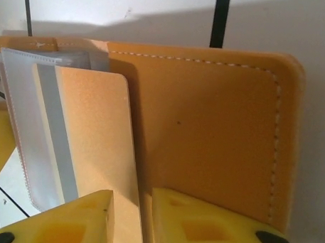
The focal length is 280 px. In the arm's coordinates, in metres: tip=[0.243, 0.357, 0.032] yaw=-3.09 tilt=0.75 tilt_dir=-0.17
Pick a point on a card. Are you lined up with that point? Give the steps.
Card: at (92, 132)
Spot straight below the gripper: (137, 200)
Gap right in the image ≈ -0.020 m
Gap up in the image ≈ 0.019 m
Image right, in the arm's axes = (cos(yaw), sin(yaw)) = (cos(-3.09), sin(-3.09)) = (-0.999, -0.052)
Image up, in the arm's axes = (-sin(yaw), cos(yaw)) = (0.052, -0.999)
Move = gap right · image right + gap up · image up = -0.020 · (-0.999, -0.052) + 0.019 · (0.052, -0.999) = (0.021, -0.018) m
New position = tip + move = (0.243, 0.357) + (0.021, -0.018) = (0.264, 0.339) m
Length of the move = √(0.021² + (-0.018)²) = 0.028 m
Lined up (within 0.02 m)? 0.028 ≥ 0.02, so no
